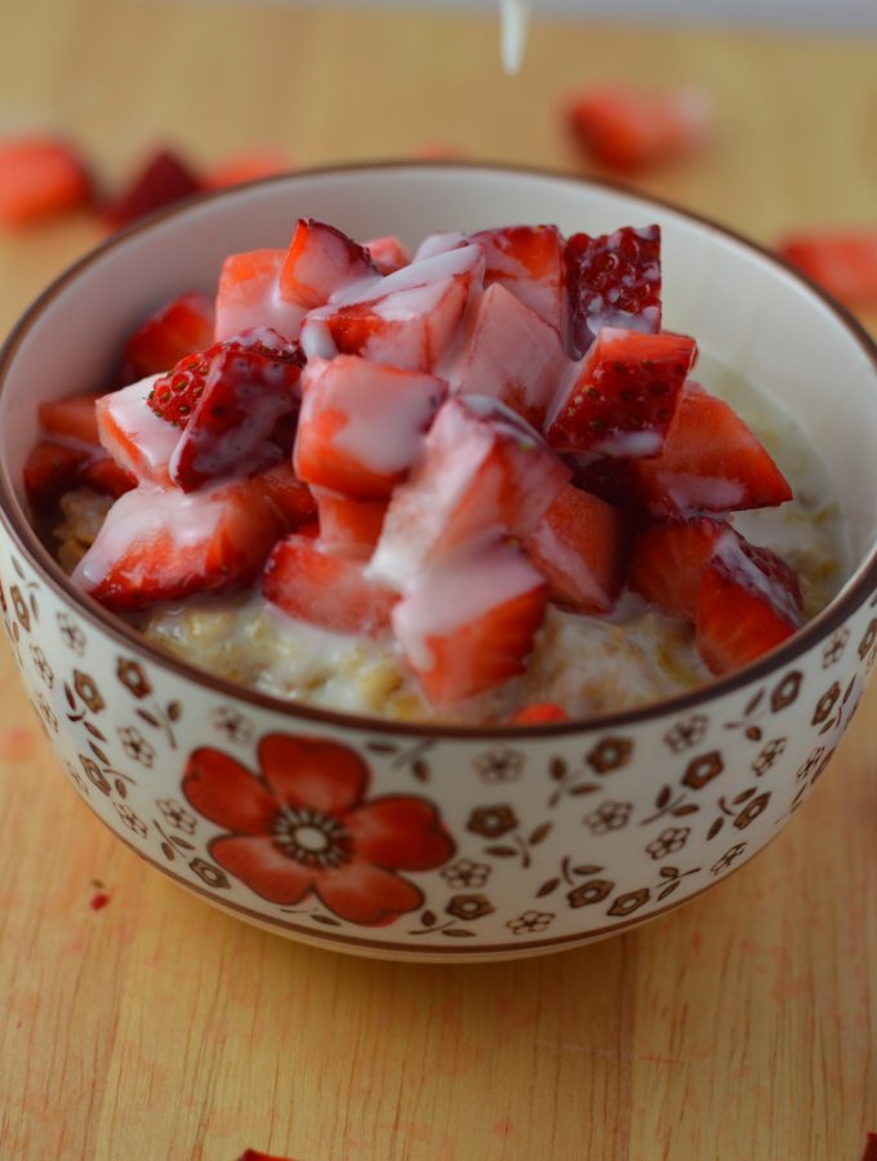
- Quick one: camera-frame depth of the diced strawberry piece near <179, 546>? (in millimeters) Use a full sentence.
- The camera is 308 millimeters from the diced strawberry piece near <179, 546>.
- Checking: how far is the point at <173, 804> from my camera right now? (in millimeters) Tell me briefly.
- The point at <173, 804> sits about 295 millimeters away.
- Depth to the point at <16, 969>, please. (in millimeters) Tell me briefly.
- The camera is 328 millimeters from the point at <16, 969>.
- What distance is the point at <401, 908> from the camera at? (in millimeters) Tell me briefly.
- Depth: 296 millimeters.
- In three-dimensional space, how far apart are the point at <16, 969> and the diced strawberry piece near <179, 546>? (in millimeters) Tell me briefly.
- Approximately 66 millimeters.
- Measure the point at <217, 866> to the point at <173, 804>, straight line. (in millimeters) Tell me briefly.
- Around 11 millimeters.
